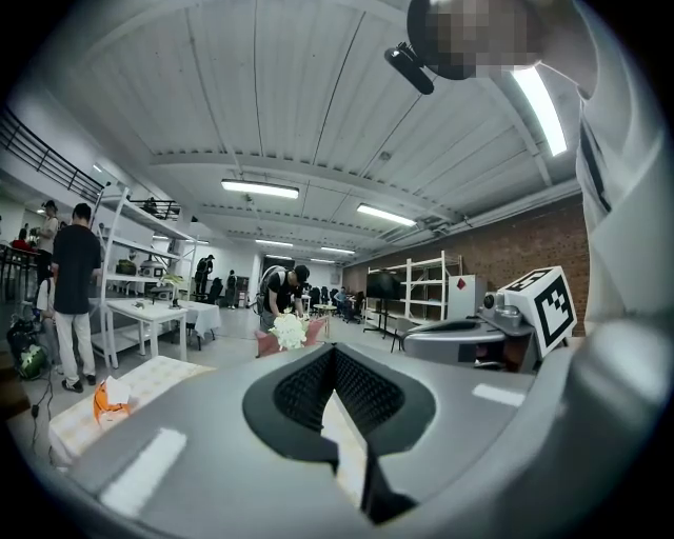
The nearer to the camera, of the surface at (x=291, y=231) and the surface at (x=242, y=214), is the surface at (x=242, y=214).
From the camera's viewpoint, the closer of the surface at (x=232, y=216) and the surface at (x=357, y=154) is the surface at (x=357, y=154).
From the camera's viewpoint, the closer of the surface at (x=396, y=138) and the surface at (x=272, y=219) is the surface at (x=396, y=138).
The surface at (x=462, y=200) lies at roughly 2.5 m from the camera.
